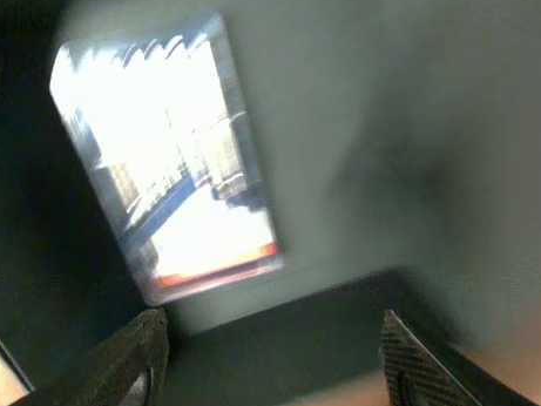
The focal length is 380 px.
From the lens, pixel column 161, row 150 is about 20 centimeters away.
The distance from the camera to pixel column 488, row 136 is 22 centimeters.
The depth of pixel column 349, row 256 is 24 centimeters.
A straight line from pixel column 534, row 210 to pixel column 349, row 256 would be 12 centimeters long.
